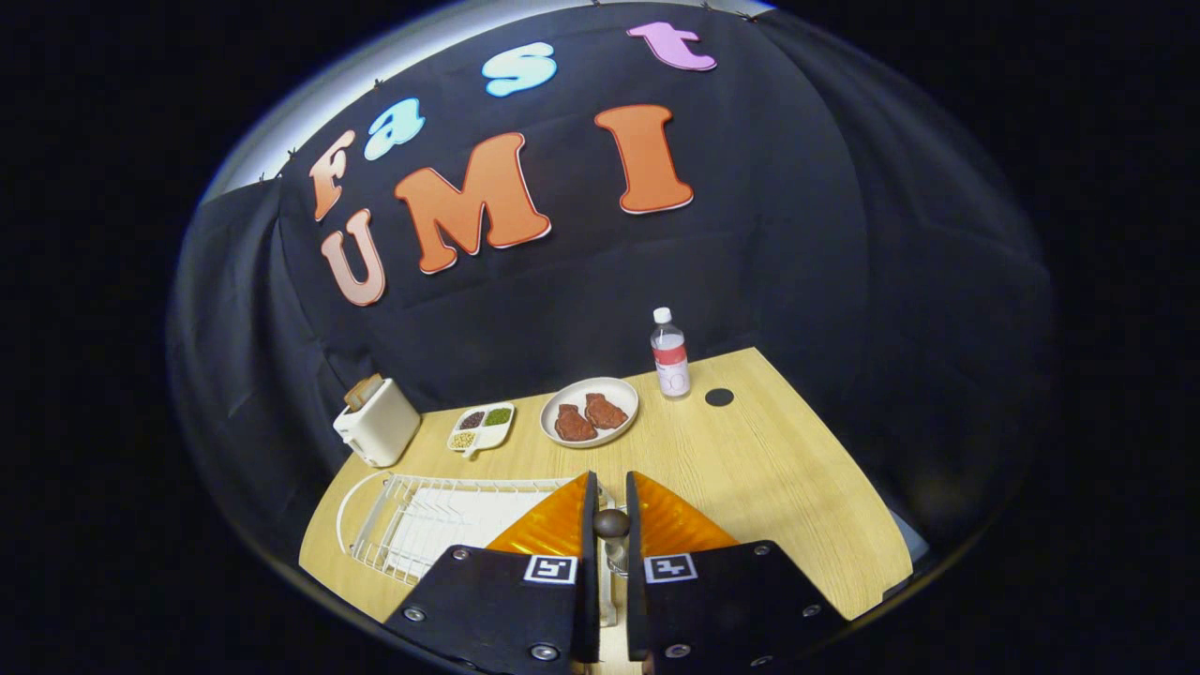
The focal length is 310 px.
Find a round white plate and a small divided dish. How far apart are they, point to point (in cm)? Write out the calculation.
Round white plate: at (614, 387), depth: about 60.2 cm
Small divided dish: at (476, 434), depth: about 57.2 cm
Difference across the image: about 30.6 cm
Depth difference = 60.2 - 57.2 = 3.0 cm
Total distance = sqrt(difference across the image^2 + depth difference^2) = sqrt(30.6^2 + 3.0^2) = 30.7 cm
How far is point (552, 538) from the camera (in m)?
0.08
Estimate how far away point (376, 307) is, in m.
0.69
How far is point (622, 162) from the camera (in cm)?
49.7
